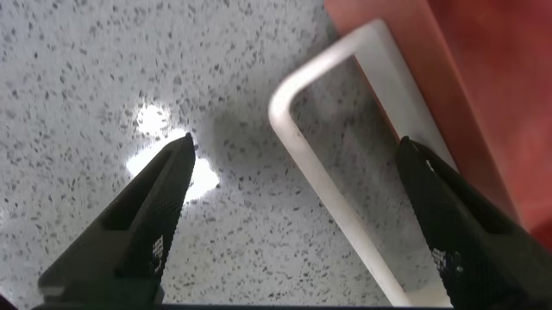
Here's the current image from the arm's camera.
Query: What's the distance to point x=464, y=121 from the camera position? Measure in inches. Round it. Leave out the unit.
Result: 4
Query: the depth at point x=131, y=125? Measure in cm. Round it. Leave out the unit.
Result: 15
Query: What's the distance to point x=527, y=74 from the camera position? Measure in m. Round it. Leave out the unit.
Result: 0.15
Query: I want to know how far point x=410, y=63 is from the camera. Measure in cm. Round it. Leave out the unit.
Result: 11
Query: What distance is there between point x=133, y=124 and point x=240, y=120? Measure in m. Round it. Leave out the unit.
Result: 0.06
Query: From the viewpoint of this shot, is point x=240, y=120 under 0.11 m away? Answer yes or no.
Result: No.
